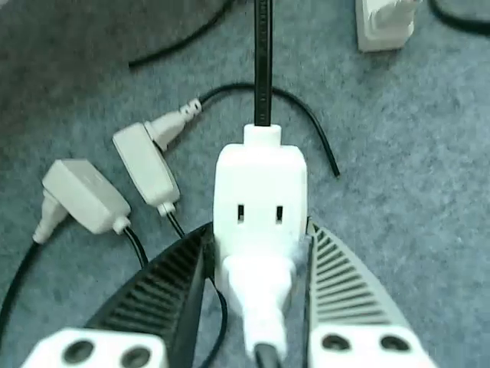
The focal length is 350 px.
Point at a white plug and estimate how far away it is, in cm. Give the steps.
Pixel: (385, 21)
Endpoints: (357, 26), (413, 26)
Span in pixels = 413 - 357 = 56 px
Real span ≈ 3.4 cm
Distance = focal length * real span / span in pixels = 350 * 3.4 / 56 = 21.2 cm
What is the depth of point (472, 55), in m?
0.225
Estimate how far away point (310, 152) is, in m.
0.229
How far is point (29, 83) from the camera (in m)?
0.256
